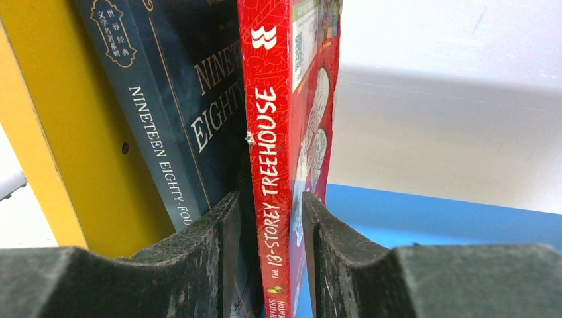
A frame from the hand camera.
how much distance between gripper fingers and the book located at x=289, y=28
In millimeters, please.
87

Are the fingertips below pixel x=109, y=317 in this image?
no

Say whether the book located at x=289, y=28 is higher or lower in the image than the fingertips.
higher

